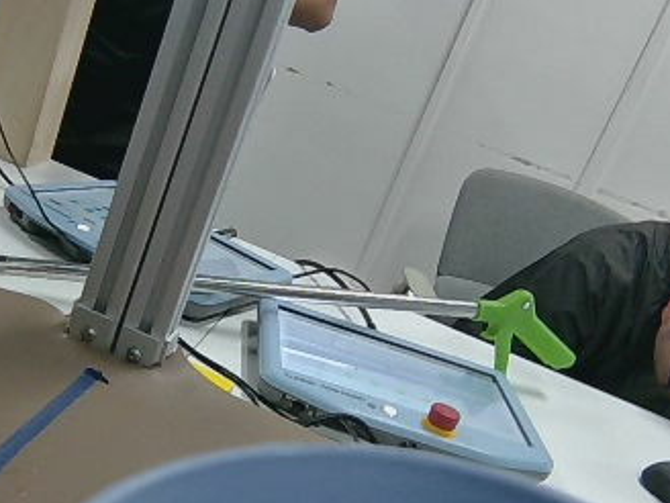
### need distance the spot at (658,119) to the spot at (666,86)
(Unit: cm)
7.8 cm

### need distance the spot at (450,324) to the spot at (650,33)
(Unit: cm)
140.7 cm

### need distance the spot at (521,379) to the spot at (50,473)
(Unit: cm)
85.5 cm

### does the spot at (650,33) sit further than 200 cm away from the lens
Yes

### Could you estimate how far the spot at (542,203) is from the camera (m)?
2.038 m

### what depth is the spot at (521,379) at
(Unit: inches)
48.3 in

